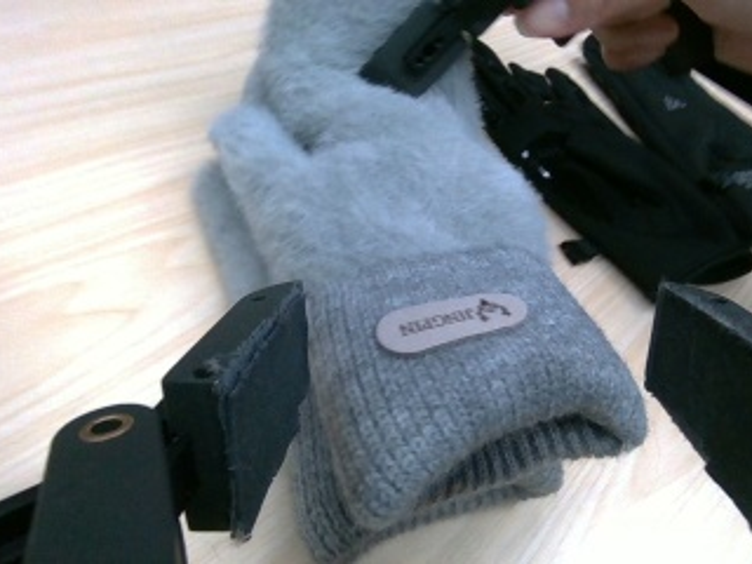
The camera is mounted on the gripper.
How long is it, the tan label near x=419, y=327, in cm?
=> Approximately 4 centimeters.
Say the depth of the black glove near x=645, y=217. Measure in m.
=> I'd estimate 0.26 meters.
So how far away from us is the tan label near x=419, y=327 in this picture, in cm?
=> It's about 13 centimeters away.
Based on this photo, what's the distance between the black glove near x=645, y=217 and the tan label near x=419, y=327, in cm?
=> 18 centimeters or so.
